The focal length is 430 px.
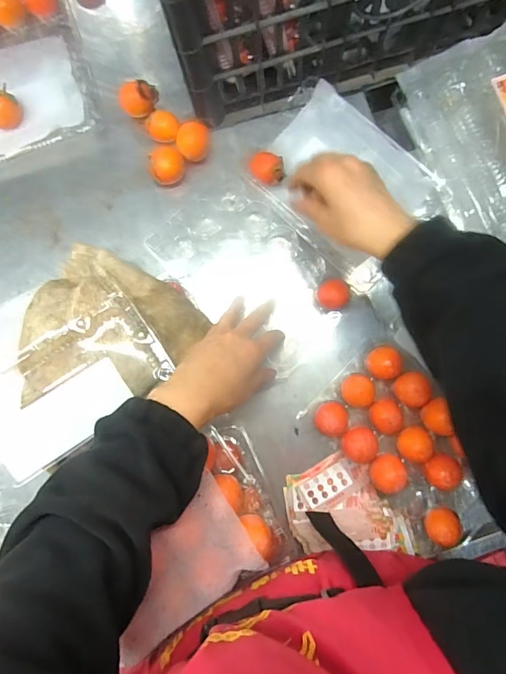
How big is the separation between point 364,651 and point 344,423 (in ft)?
0.934

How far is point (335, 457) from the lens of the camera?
535 mm

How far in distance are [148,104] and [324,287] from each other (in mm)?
322

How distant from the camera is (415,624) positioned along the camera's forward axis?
0.239m

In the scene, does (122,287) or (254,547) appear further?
(122,287)

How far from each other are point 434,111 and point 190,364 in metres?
0.414

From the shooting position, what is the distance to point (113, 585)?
0.957 feet

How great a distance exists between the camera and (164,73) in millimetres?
601

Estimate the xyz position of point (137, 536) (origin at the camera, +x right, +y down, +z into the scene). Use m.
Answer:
(-0.084, 0.145, 0.312)

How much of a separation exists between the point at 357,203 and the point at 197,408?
0.237 metres

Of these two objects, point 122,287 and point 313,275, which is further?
point 313,275

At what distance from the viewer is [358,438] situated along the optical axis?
496 millimetres

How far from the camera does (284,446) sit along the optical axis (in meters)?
0.543

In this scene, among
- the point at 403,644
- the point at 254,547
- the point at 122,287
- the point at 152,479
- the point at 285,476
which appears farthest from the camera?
the point at 285,476

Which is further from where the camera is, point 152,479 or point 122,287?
point 122,287

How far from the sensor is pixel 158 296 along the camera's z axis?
0.485m

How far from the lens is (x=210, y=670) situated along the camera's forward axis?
0.711 ft

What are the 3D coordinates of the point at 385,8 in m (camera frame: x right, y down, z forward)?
(0.141, -0.349, 0.458)

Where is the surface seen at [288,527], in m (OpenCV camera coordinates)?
(0.043, 0.231, 0.523)

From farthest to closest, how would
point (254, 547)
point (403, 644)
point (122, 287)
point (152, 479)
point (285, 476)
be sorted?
point (285, 476) → point (122, 287) → point (254, 547) → point (152, 479) → point (403, 644)

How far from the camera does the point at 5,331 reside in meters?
0.556

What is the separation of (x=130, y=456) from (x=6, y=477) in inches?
12.55

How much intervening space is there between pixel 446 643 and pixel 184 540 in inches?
9.07
